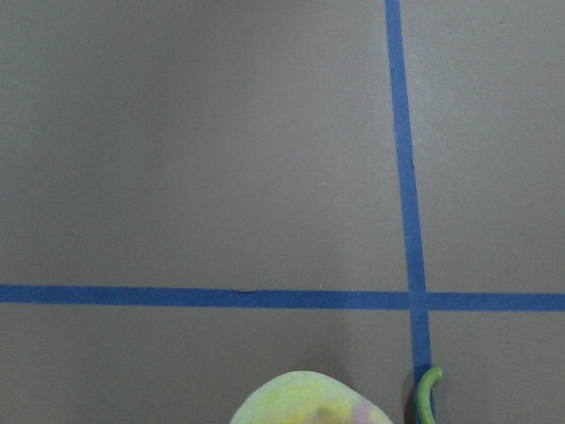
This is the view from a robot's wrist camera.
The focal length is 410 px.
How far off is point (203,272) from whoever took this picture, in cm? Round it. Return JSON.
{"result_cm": 23}
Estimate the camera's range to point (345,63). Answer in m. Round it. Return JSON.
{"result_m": 0.27}
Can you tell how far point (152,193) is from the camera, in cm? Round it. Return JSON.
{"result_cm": 24}
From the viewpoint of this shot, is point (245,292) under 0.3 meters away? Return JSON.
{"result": true}
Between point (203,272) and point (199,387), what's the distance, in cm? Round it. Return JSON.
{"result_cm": 6}
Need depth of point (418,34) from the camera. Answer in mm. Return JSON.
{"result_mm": 271}
